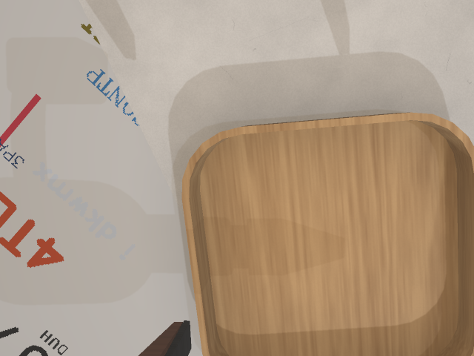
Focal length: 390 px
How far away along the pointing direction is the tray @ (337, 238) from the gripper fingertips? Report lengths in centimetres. 8.2
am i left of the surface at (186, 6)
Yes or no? No.
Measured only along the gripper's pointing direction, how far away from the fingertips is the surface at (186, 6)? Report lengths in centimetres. 8.8
